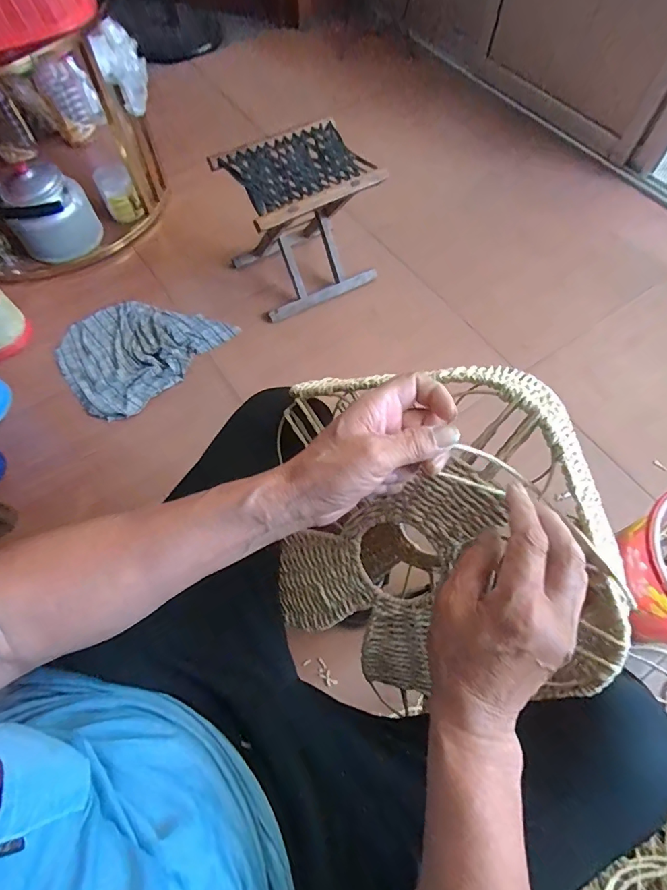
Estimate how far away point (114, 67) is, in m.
1.036
